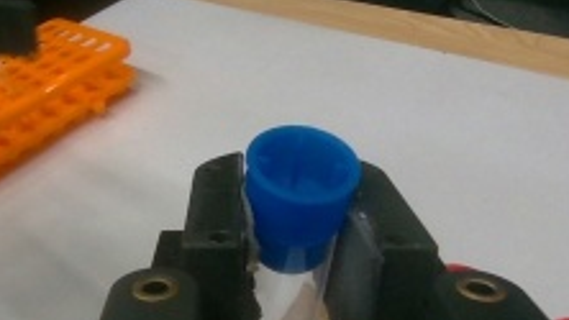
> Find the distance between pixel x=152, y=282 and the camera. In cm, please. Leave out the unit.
6.7
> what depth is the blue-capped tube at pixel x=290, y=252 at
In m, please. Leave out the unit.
0.084
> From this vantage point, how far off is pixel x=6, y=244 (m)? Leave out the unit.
0.354
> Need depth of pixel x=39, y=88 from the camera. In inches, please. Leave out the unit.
16.6
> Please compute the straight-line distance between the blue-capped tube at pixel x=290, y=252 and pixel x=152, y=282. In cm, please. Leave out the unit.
2.5
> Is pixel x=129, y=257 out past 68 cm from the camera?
No.
